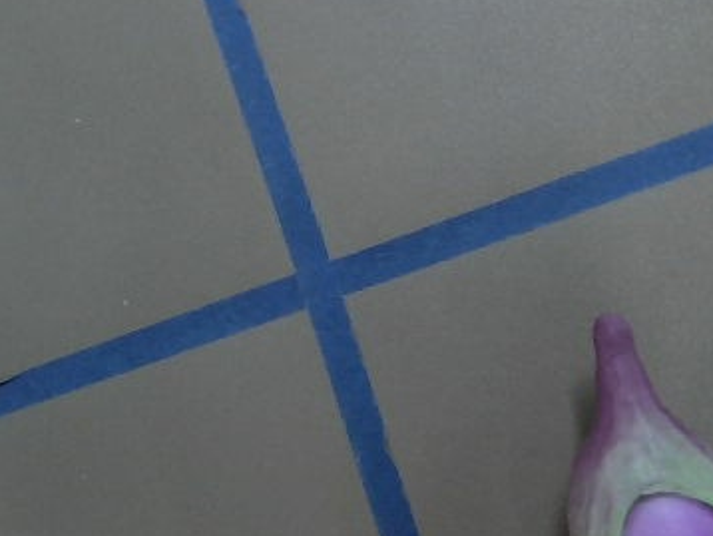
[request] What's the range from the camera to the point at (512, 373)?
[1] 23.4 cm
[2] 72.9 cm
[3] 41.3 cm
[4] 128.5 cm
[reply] [1]
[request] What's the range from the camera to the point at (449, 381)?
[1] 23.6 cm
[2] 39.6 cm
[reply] [1]
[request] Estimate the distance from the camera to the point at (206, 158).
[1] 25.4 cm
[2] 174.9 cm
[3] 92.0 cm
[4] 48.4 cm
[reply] [1]
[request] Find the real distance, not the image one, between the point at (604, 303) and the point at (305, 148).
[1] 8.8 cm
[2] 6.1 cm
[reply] [1]
